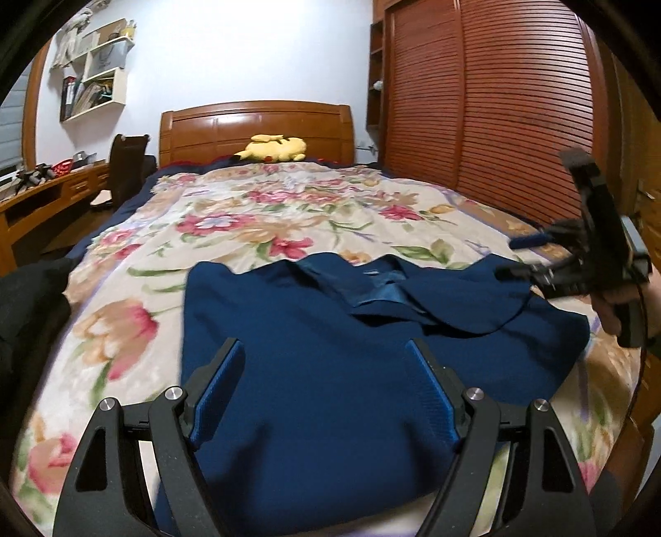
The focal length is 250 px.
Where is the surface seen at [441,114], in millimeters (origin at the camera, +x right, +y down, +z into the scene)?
(572, -810, 973)

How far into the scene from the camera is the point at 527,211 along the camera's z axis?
68.4 cm

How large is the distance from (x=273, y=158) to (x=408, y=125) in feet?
2.715

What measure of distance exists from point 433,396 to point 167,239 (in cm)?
57.7

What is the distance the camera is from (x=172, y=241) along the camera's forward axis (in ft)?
1.561

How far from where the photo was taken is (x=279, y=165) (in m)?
1.384

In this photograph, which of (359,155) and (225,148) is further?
(359,155)

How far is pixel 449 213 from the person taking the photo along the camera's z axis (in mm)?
701

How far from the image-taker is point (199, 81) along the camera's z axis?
3.989ft

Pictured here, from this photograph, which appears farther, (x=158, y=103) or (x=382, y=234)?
(x=158, y=103)

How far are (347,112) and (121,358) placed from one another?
6.549 feet

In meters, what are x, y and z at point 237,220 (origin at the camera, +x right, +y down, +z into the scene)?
(-0.218, -0.146, 0.604)

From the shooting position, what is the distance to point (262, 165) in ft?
4.464

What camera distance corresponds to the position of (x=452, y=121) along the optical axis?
924mm

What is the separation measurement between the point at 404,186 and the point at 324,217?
1.592ft

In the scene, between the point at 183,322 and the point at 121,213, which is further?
the point at 121,213

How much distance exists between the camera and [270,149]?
1389mm

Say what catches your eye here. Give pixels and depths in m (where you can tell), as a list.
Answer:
- dark chair (128,165): 0.876 m
- floral bedspread (256,223): 0.587 m
- table (46,194)
- slatted wardrobe (488,108): 0.708 m
- yellow plush toy (275,148): 1.401 m
- wooden headboard (256,124): 1.456 m
